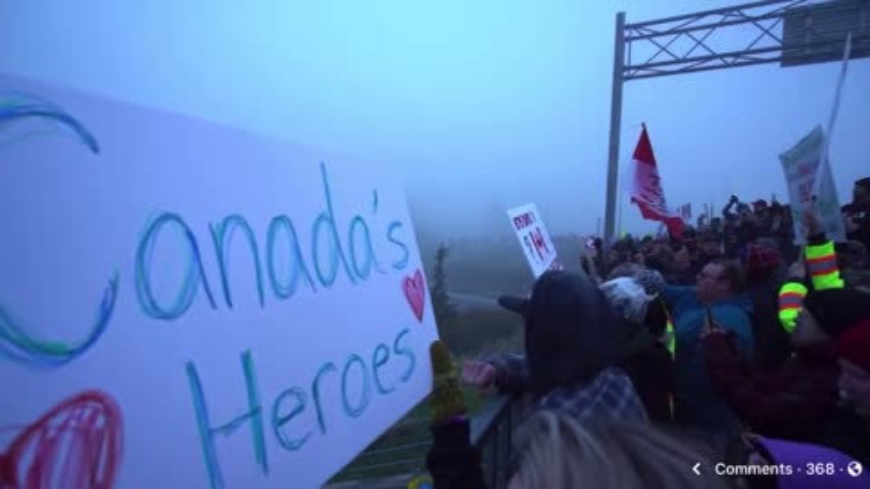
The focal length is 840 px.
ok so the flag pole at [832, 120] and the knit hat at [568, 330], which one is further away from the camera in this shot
flag pole

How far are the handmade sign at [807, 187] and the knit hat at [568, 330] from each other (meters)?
2.75

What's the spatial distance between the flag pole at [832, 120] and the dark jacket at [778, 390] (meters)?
1.94

